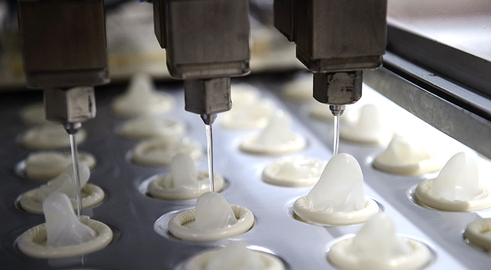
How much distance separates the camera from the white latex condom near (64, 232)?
312 millimetres
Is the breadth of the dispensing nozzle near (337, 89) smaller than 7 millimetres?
no
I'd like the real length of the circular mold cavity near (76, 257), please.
38 millimetres
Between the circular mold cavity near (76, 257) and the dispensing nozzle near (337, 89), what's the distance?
116 millimetres
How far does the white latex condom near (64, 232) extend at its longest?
36 millimetres
